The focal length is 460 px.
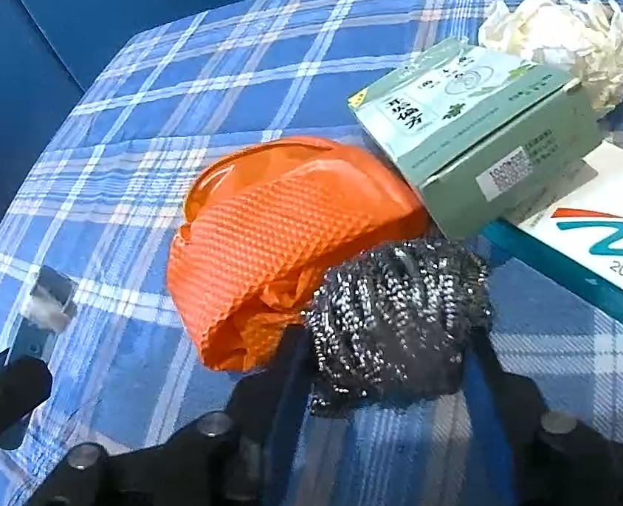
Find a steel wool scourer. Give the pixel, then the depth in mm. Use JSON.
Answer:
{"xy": [398, 318], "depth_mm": 107}

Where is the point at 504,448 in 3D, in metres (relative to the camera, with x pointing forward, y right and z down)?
(0.072, 0.034, 0.037)

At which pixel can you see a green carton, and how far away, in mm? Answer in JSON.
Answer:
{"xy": [480, 133], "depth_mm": 108}

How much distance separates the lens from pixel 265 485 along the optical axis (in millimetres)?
69

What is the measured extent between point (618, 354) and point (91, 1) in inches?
23.74

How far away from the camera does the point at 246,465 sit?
0.073 m

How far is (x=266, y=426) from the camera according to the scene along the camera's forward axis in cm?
8.1

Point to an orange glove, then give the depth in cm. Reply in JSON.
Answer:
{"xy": [280, 235], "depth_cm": 14.7}

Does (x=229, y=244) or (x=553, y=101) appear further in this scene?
(x=229, y=244)

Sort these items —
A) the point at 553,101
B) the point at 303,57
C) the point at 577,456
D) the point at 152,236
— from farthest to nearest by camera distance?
the point at 303,57, the point at 152,236, the point at 553,101, the point at 577,456

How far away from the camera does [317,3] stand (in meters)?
0.296

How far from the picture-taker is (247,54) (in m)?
0.287

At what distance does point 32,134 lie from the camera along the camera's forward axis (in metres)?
0.571

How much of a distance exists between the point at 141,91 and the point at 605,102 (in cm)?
31.5

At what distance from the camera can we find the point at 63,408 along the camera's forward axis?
0.184 meters

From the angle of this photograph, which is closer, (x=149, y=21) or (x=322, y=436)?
(x=322, y=436)

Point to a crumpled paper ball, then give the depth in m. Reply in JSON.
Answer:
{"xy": [568, 35], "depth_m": 0.127}

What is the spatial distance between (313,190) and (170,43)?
0.945ft

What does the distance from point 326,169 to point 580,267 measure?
9.2 centimetres

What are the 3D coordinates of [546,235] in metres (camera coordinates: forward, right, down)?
(0.121, 0.069, -0.005)

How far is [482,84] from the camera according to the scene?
4.98 inches
